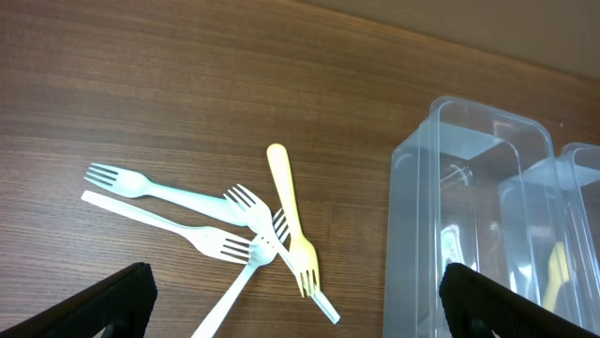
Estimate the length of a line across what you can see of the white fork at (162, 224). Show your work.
Actual span ≈ 16.3 cm
Endpoints: (82, 198), (247, 253)
Span in the image = √((247 − 82)² + (253 − 198)²) = 174 px
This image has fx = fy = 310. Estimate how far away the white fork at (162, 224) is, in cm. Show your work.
Depth = focal length × actual span / span in the image = 310 × 16.3 / 174 = 29.0 cm
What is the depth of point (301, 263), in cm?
29.5
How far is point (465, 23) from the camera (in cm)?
43.3
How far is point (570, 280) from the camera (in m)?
0.27
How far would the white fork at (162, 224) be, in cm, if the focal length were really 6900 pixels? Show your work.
Depth = focal length × actual span / span in the image = 6900 × 16.3 / 174 = 646.4 cm
